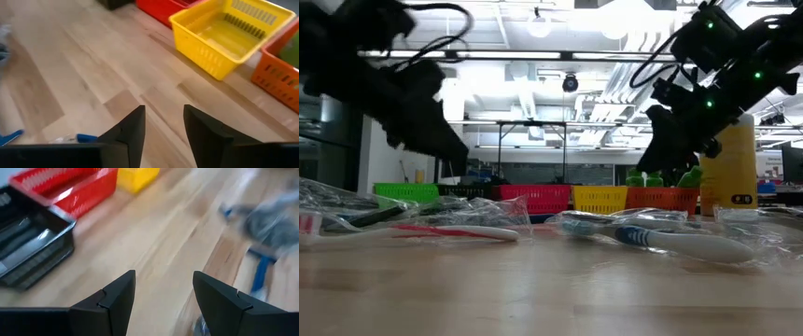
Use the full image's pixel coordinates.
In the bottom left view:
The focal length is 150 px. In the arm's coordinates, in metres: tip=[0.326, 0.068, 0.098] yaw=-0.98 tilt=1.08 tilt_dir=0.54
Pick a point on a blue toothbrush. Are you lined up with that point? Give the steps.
Blue toothbrush: at (259, 271)
Where the gripper would land if it went straight down: (152, 320)
Offset right in the picture ≈ 0.147 m
Offset up in the picture ≈ 0.061 m
Picture right, in the arm's axes = (cos(yaw), sin(yaw)) = (cos(-0.98), sin(-0.98)) = (0.557, -0.830)
Picture up, in the arm's axes = (-sin(yaw), cos(yaw)) = (0.830, 0.557)
Move = offset right × picture right + offset up × picture up = 0.147 × (0.557, -0.830) + 0.061 × (0.830, 0.557) = (0.133, -0.088) m
Target = tip + move = (0.326, 0.068) + (0.133, -0.088) = (0.459, -0.020) m
Length of the move = √(0.133² + (-0.088)²) = 0.159 m
Lined up (within 0.02 m)? 0.159 ≥ 0.02, so no
